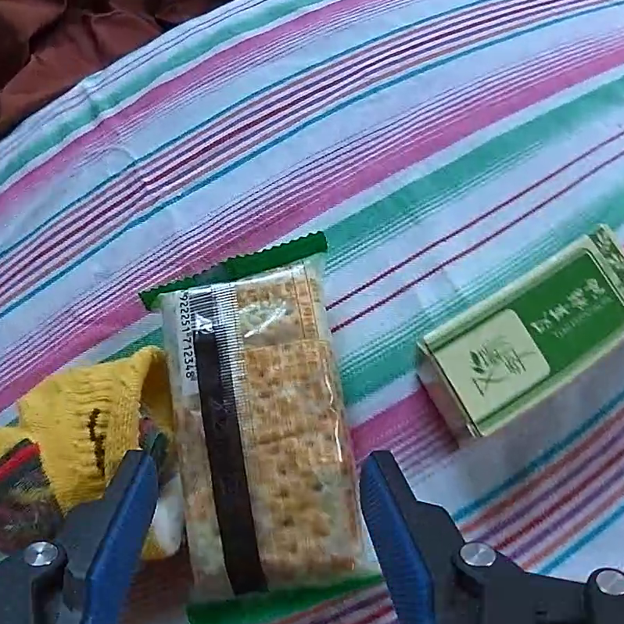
(1) Looking from the camera, where would a wedge on the yellow knitted hat stop it from drifting sideways into the cracker packet seen at column 265, row 458, left or right?
Solution: right
(2) Suppose a camera move to centre the yellow knitted hat is too large. Which side of centre will the yellow knitted hat end up on, right or left?
Solution: right
(3) If the gripper is at the image centre, which way, right or left, must it move in the image to get away from the striped cloth seen at column 464, row 98?
Solution: left
